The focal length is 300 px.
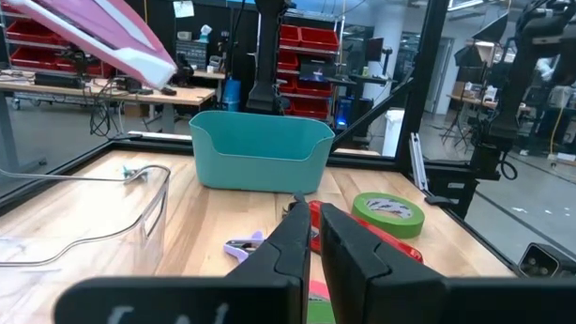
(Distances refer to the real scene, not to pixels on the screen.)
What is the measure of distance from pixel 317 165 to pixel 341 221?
47.5cm

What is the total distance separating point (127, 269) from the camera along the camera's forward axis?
0.35m

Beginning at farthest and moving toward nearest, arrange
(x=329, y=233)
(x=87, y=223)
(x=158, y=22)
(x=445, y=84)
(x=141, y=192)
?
(x=445, y=84) → (x=158, y=22) → (x=141, y=192) → (x=87, y=223) → (x=329, y=233)

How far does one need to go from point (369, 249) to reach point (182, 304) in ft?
0.16

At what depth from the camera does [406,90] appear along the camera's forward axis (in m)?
0.74

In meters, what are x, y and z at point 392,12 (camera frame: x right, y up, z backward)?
(1.389, 1.980, -4.030)

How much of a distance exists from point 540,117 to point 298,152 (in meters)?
4.75

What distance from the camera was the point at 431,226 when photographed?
523 millimetres

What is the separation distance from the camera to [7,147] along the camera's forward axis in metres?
2.31

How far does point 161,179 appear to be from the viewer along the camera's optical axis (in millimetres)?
602

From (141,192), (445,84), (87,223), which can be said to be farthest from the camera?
(445,84)

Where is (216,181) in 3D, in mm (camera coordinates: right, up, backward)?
(-133, -37, -564)

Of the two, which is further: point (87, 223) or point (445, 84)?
point (445, 84)

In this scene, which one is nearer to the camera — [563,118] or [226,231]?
[226,231]

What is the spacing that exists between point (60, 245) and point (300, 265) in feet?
1.45

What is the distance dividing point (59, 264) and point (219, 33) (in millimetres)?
3493

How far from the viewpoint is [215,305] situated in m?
0.03

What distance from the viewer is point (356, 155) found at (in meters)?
0.82

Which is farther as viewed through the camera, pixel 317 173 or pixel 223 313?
pixel 317 173

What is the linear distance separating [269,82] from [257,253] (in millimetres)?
660

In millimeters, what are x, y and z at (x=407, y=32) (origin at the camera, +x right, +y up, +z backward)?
(1610, 1741, -4081)

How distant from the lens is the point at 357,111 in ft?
11.91

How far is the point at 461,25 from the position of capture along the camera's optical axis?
177.74 inches
